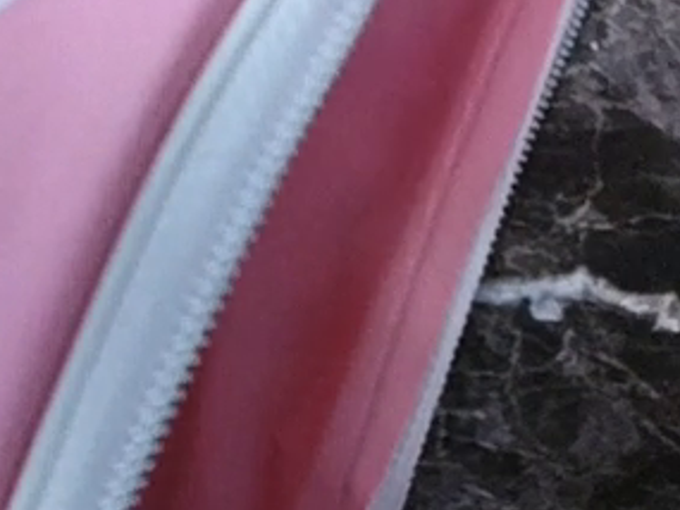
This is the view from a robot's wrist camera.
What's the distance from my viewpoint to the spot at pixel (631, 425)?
10.5 cm.
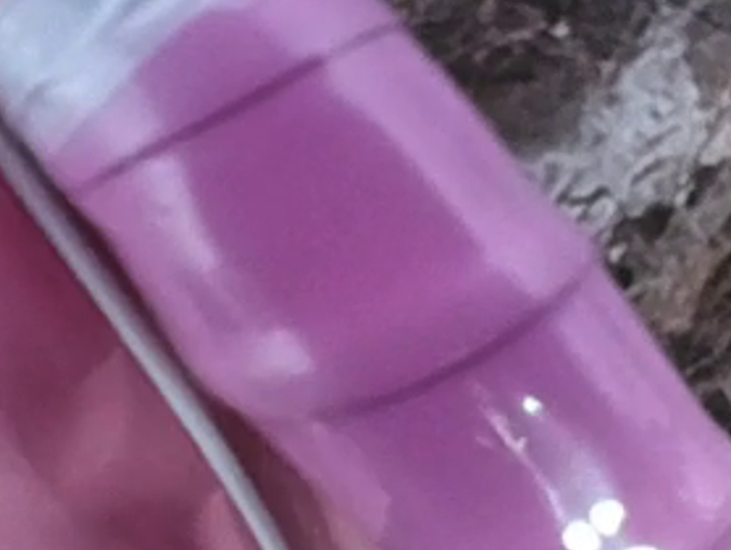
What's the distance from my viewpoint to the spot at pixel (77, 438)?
7.8 cm.
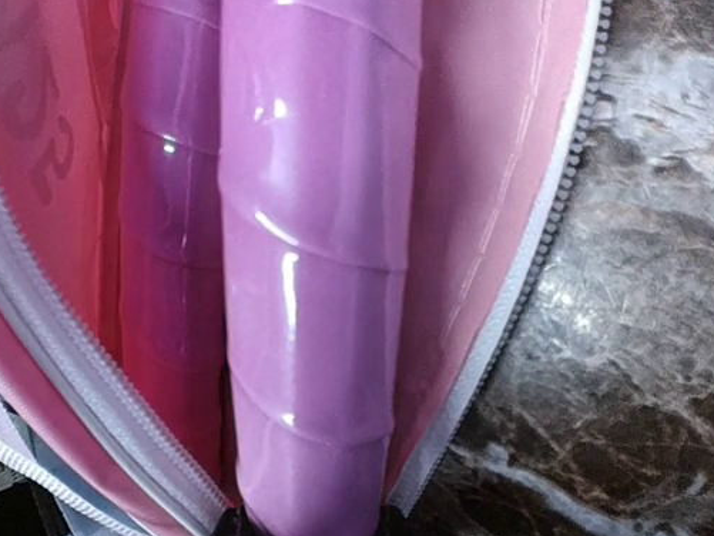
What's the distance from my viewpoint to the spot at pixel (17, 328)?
6.2 cm.
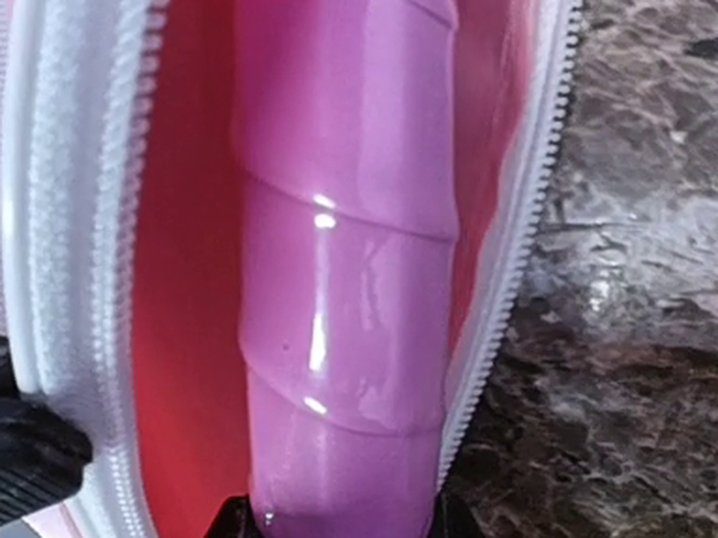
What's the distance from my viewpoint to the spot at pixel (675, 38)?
7.2 cm.
